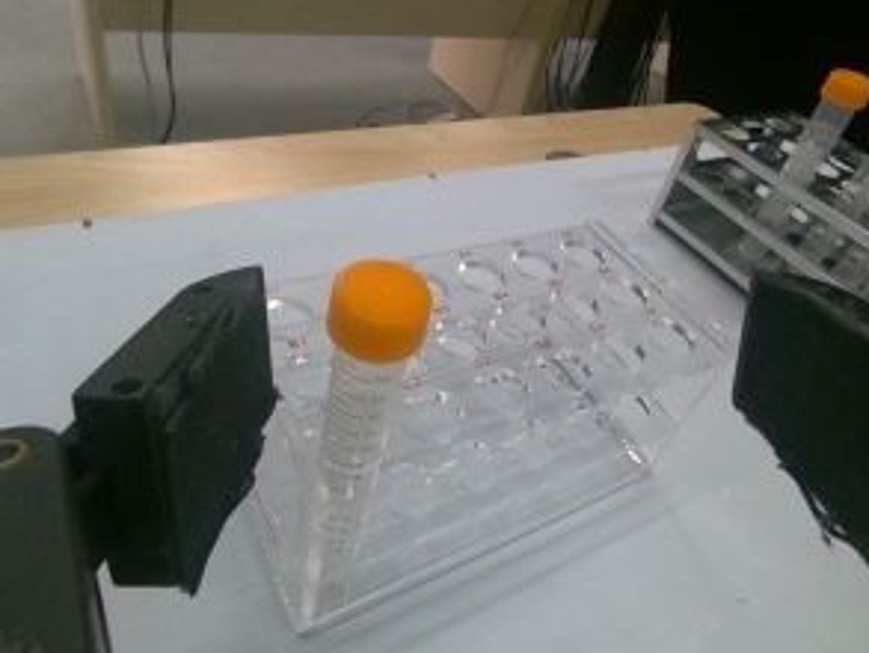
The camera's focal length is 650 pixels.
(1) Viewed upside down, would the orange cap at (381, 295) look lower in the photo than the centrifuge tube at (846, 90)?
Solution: no
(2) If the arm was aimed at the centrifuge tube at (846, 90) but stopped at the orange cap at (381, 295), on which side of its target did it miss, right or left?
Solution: left
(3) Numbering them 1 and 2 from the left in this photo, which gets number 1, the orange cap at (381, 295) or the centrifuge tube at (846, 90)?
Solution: the orange cap
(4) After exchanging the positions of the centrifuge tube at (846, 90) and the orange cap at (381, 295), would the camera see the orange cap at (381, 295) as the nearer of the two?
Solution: no
